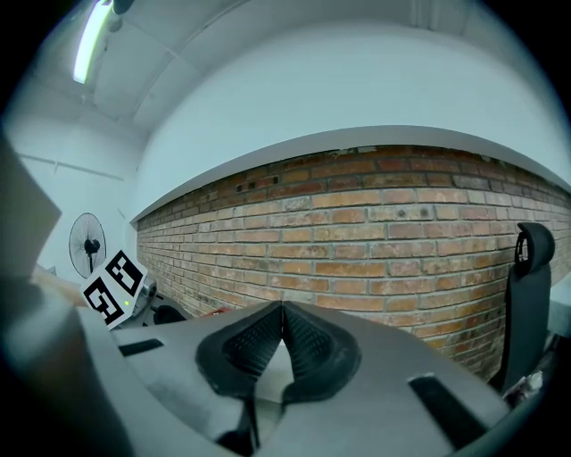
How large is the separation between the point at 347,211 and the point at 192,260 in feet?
2.813

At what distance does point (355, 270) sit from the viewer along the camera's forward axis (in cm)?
38.9

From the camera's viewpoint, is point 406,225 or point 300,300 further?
point 300,300

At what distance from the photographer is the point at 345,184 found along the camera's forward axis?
1.387ft

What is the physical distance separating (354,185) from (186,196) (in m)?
1.008

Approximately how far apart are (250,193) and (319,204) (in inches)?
12.13

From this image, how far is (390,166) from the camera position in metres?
0.364

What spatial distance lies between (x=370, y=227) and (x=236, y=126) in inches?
24.68

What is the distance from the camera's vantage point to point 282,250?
1.611 feet

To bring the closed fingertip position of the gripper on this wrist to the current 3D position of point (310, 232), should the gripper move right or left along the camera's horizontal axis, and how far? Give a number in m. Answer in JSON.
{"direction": "right", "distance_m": 0.089}

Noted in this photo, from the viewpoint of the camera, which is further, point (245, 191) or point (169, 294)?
point (169, 294)

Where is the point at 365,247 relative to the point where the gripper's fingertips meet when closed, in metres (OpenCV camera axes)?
(0.254, 0.003, 0.277)

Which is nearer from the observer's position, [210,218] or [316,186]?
[316,186]

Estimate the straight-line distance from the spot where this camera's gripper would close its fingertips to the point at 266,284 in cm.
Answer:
43.5

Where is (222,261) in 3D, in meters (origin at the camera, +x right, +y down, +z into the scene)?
(-0.305, 0.155, 0.605)

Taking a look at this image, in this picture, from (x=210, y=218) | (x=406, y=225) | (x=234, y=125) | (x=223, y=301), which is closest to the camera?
(x=406, y=225)

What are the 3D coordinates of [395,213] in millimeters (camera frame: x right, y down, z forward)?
(342, -50, 353)

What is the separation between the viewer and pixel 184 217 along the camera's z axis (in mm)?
787

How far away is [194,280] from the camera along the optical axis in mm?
693

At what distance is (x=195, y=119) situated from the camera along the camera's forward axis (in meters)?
0.624

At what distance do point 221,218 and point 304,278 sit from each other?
48.0 cm

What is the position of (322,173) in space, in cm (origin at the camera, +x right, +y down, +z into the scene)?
(13.1, -20.2, 45.6)

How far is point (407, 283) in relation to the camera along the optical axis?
318 mm

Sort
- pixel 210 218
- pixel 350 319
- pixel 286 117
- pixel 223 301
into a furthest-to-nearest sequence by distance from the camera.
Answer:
pixel 210 218 → pixel 223 301 → pixel 286 117 → pixel 350 319

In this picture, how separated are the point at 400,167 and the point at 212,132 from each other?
2.604ft

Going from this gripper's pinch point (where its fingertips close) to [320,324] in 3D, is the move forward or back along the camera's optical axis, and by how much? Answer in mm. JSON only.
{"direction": "back", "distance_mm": 39}

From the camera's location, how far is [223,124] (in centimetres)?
49.0
